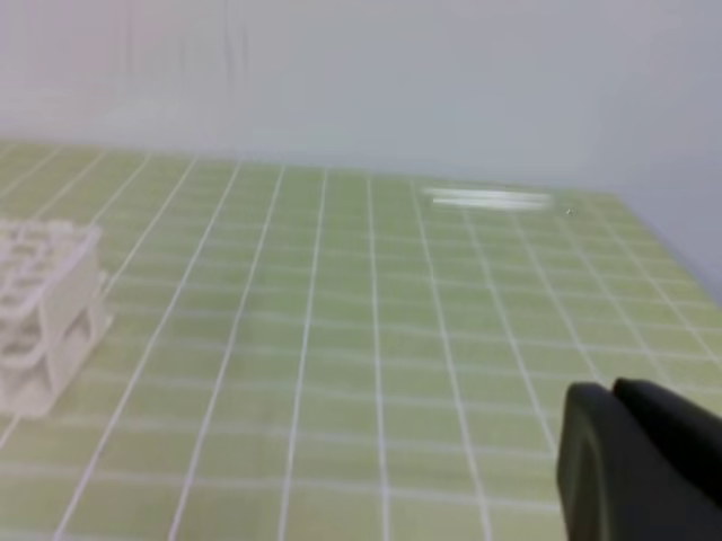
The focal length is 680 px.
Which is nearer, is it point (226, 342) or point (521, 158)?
point (226, 342)

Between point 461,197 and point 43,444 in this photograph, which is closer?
point 43,444

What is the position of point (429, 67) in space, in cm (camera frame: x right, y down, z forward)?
(8.1, -22.8, 70.5)

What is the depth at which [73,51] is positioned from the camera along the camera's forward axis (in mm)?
709

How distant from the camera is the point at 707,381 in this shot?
0.444m

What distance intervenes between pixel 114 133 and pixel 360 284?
389mm

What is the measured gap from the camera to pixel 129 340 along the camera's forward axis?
42.5cm

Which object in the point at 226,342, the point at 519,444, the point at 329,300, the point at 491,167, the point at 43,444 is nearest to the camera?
the point at 43,444

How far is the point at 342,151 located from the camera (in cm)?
75.3

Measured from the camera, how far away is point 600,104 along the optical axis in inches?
28.36

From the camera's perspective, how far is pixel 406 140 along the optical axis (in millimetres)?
745

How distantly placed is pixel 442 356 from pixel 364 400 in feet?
0.243

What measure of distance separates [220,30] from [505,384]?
1.570 feet

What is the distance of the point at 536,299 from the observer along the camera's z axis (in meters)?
0.524

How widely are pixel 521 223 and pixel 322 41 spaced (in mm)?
272

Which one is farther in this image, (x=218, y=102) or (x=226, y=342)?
(x=218, y=102)

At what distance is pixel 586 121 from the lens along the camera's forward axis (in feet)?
2.391

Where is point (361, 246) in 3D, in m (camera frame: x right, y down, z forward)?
(0.010, -0.037, 0.582)

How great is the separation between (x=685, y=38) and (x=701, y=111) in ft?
0.261

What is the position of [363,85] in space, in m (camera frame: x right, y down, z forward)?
(0.015, -0.214, 0.717)

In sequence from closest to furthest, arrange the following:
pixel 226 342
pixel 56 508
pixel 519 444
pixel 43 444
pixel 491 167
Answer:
pixel 56 508 → pixel 43 444 → pixel 519 444 → pixel 226 342 → pixel 491 167

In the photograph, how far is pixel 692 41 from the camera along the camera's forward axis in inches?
27.06

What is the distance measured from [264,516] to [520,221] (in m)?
0.442
